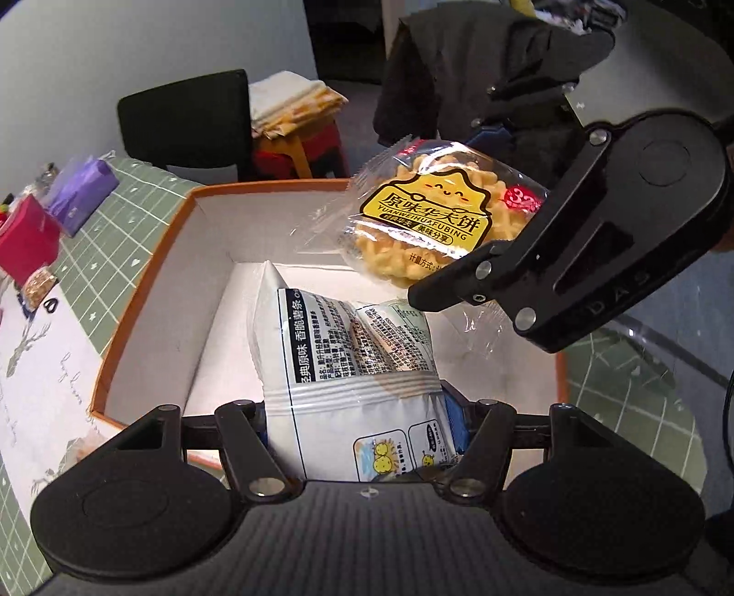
[request] Determine whether pixel (x=299, y=181) is located at a distance greater than 20 cm from the camera. Reply YES or NO.
[reply] YES
[request] pixel (x=419, y=99) vs pixel (x=321, y=37), which is further away
Use a full sentence.
[reply] Out of pixel (x=419, y=99) and pixel (x=321, y=37), the one further from the camera is pixel (x=321, y=37).
[request] What's the range from the camera to pixel (x=529, y=269)? Roughly is fine. Use a full sentence.
[reply] From the viewpoint of this photo, pixel (x=529, y=269) is 10 cm away.
